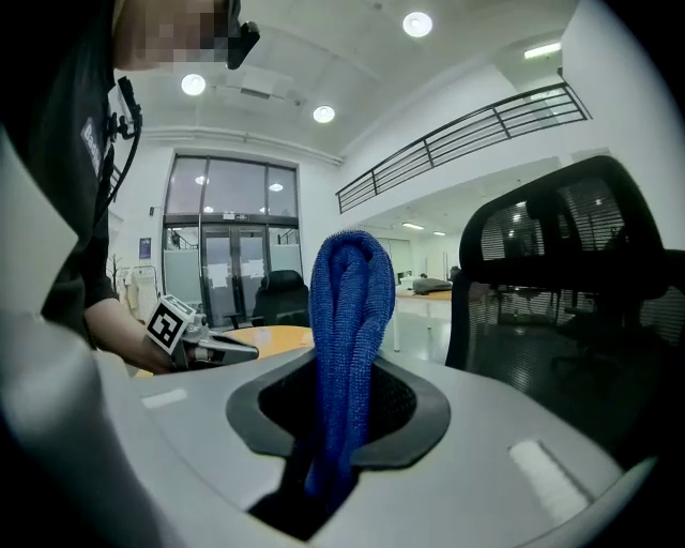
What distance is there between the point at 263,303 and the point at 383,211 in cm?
339.2

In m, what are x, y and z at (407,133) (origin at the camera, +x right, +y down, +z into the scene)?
(1.494, -3.091, 2.942)

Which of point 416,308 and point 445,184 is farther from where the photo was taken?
point 416,308

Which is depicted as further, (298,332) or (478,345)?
(298,332)

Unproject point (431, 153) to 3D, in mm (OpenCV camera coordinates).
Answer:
(1800, -2288, 2609)

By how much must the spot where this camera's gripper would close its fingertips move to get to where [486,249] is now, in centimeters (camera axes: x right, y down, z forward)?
(28.8, -8.7, 14.6)

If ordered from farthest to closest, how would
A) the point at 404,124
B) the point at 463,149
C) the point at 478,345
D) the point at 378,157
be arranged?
the point at 378,157 → the point at 404,124 → the point at 463,149 → the point at 478,345

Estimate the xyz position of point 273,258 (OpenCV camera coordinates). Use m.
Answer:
(-1.874, -0.235, 4.182)

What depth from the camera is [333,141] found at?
167.08 inches

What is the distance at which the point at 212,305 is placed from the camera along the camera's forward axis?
317.0 centimetres

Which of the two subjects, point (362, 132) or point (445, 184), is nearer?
point (445, 184)

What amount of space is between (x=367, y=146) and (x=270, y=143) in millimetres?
2750

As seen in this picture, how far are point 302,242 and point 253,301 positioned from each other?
205.8 centimetres

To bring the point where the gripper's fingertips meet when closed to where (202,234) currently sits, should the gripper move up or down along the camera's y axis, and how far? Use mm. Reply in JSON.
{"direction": "up", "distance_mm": 827}

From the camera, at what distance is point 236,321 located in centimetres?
173.3

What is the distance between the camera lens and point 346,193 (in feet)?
15.83

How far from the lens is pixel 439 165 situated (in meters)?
2.49

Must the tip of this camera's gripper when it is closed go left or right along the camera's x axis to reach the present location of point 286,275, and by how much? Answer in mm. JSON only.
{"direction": "left", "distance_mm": 488}

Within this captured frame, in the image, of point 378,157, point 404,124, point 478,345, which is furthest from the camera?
point 378,157

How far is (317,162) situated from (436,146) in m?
3.65

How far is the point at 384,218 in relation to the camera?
4296 millimetres

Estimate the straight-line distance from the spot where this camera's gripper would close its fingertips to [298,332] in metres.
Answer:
0.98

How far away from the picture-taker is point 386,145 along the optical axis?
3441mm

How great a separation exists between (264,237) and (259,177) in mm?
1799

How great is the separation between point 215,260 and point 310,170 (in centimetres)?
377.2

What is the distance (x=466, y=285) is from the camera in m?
0.33

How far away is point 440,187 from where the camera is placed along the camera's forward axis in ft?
8.33
